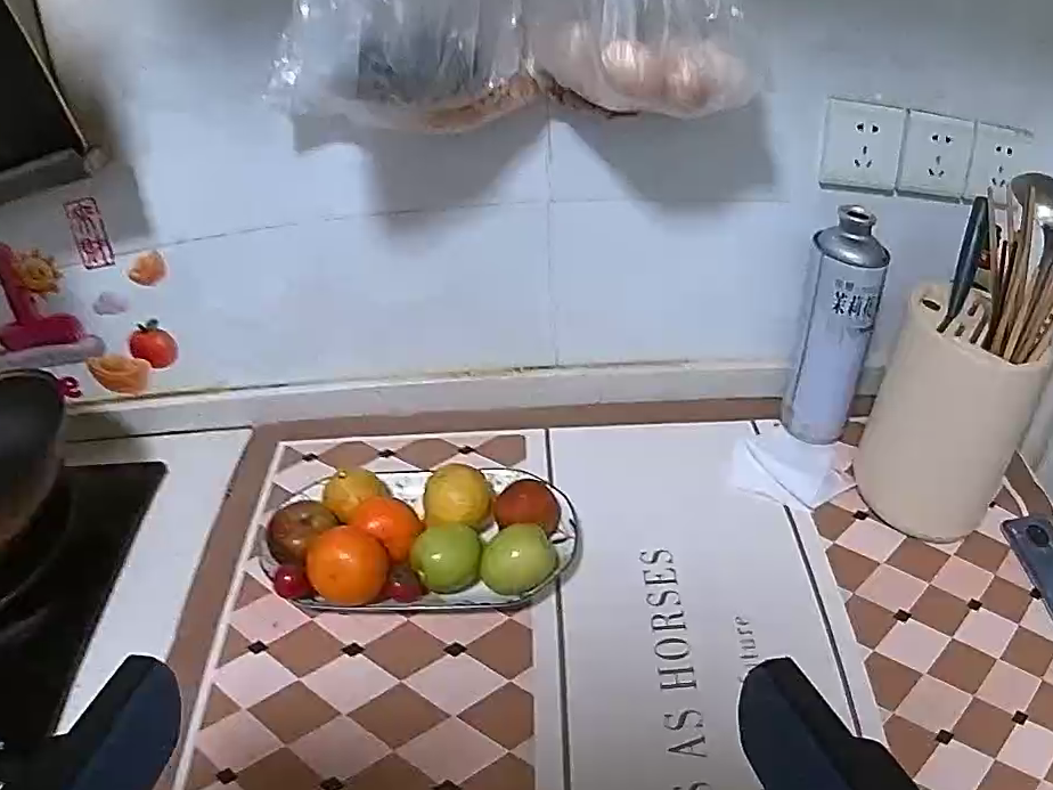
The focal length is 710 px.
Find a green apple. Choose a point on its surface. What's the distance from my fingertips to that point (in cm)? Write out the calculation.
Where the fingertips would meet: pixel (462, 658), depth ≈ 12.9 cm
Green apple: pixel (446, 556), depth ≈ 55.6 cm
Ahead = object depth - fingertip depth = 55.6 - 12.9 = 42.7 cm
Right of the fingertips ≈ -1.0 cm
Down from the fingertips ≈ 3.7 cm
Total distance = sqrt(ahead^2 + right^2 + down^2) = sqrt(42.7^2 + (-1.0)^2 + 3.7^2) = 42.9 cm
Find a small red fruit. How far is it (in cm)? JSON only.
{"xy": [154, 345], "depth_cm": 74.6}
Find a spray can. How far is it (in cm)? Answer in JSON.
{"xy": [850, 258], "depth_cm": 55.2}
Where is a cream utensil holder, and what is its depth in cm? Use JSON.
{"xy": [952, 413], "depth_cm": 48.6}
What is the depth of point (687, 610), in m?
0.553
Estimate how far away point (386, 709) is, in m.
0.515
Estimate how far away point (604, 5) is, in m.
0.418
